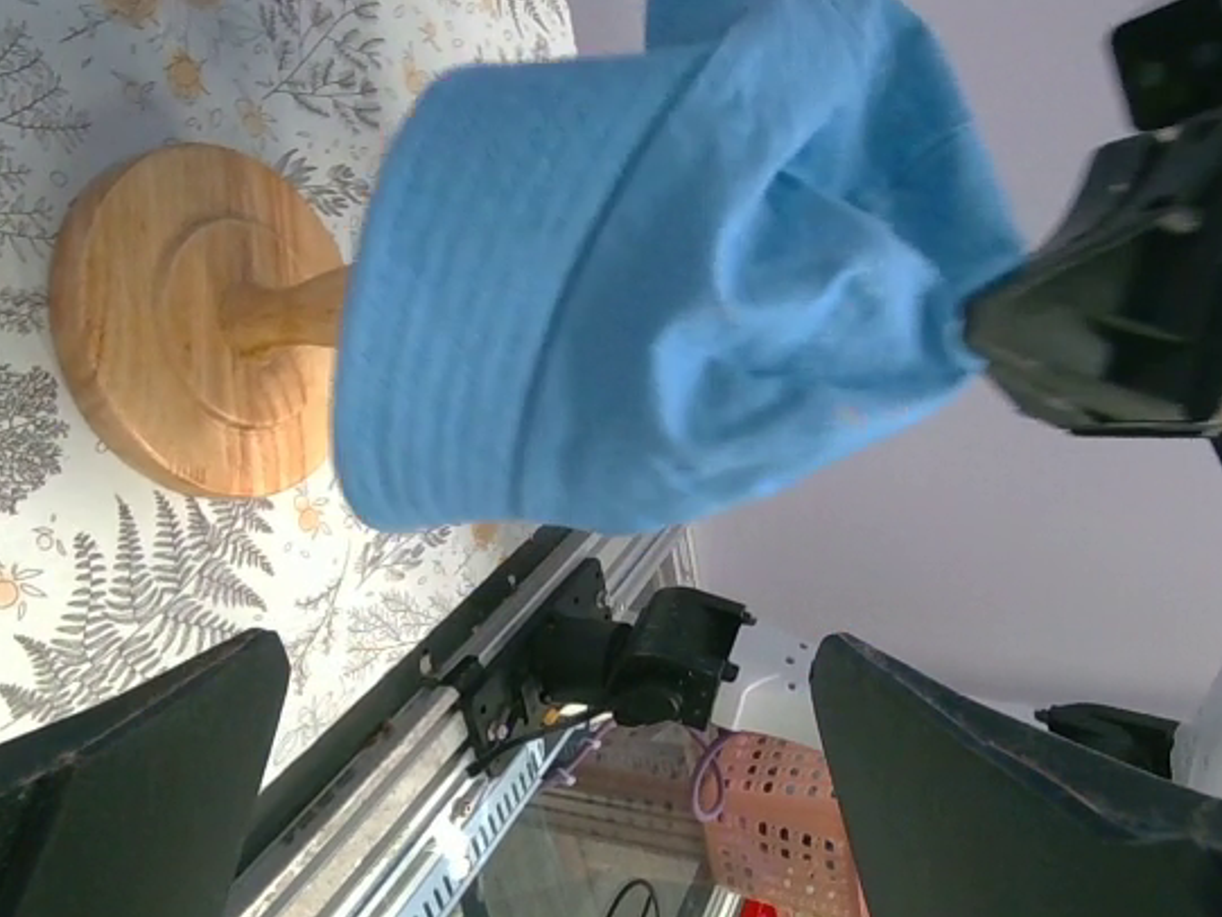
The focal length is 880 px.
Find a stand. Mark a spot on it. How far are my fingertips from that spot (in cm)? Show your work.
Where the fingertips would meet: pixel (543, 637), depth ≈ 14.9 cm
Stand: pixel (188, 312), depth ≈ 36.1 cm
Ahead = object depth − fingertip depth = 36.1 − 14.9 = 21.2 cm
Right of the fingertips ≈ -15.2 cm
Down from the fingertips ≈ -10.7 cm
Distance = √(ahead² + right² + down²) = √(21.2² + (-15.2)² + (-10.7)²) = 28.2 cm
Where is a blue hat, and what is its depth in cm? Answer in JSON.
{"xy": [662, 256], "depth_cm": 22.2}
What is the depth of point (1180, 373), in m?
0.268
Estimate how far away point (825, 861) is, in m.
0.900
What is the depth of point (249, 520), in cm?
42.4
